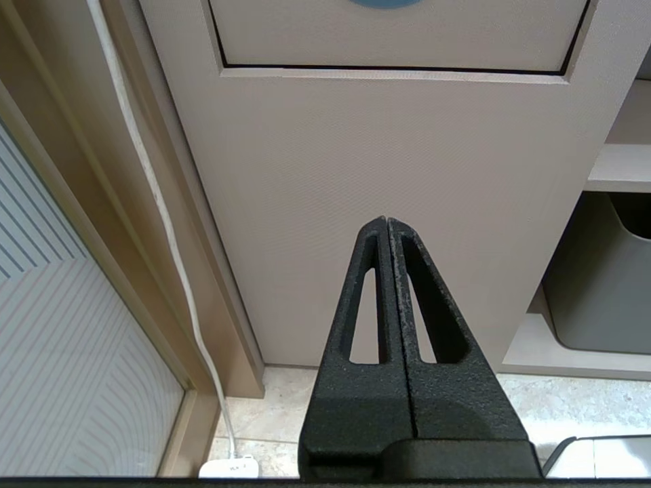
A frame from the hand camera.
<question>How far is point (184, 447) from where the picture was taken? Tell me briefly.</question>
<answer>25.8 inches or so.</answer>
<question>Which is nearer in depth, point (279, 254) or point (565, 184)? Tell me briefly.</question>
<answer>Looks like point (565, 184).</answer>
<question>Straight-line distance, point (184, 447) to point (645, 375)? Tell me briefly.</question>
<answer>Looks like 30.3 inches.</answer>
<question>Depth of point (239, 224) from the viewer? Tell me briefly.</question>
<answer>Close to 21.1 inches.</answer>
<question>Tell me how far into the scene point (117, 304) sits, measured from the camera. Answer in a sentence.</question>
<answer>That's 19.5 inches.</answer>
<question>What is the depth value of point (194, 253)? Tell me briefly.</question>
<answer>Approximately 20.2 inches.</answer>
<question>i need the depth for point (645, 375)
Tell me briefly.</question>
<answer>Roughly 28.9 inches.</answer>
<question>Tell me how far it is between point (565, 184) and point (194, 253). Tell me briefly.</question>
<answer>Just about 16.0 inches.</answer>
